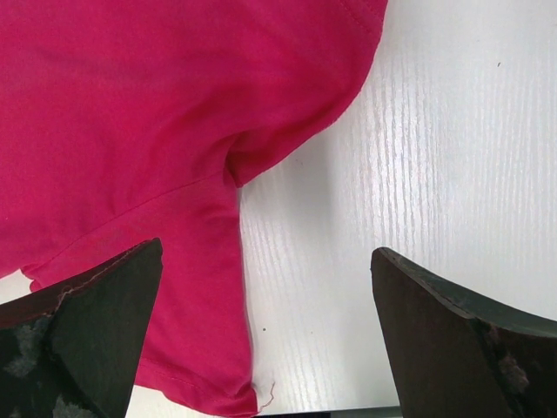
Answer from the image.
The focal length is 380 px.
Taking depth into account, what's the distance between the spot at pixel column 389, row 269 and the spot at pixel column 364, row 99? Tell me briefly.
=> Somewhere around 0.112 m.
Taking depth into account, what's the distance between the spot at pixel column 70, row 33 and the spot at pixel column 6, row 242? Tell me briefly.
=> Somewhere around 0.140 m.
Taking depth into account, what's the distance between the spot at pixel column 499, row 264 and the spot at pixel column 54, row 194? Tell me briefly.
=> Somewhere around 0.275 m.
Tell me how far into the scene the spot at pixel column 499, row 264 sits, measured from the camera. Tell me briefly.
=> 0.226 m from the camera.
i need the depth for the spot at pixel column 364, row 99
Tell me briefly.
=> About 0.205 m.
